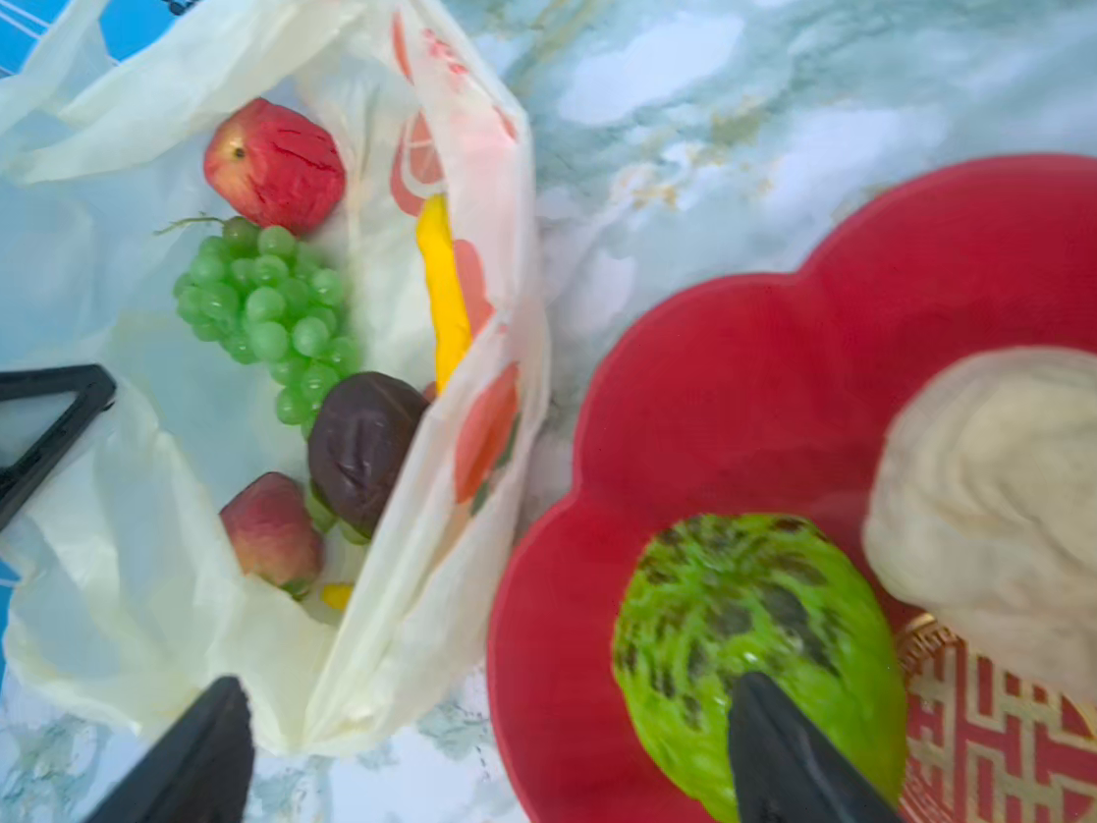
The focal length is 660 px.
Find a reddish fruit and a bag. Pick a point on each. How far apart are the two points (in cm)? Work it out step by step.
Reddish fruit: at (273, 167), depth: about 35.3 cm
Bag: at (103, 531), depth: about 27.5 cm
Offset in the image plane: about 16.8 cm
Depth offset = 35.3 - 27.5 = 7.8 cm
Straight-line distance = sqrt(offset in the image plane^2 + depth offset^2) = sqrt(16.8^2 + 7.8^2) = 18.5 cm
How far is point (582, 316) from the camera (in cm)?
27.5
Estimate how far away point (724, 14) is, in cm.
27.4
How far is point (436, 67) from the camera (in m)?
0.249
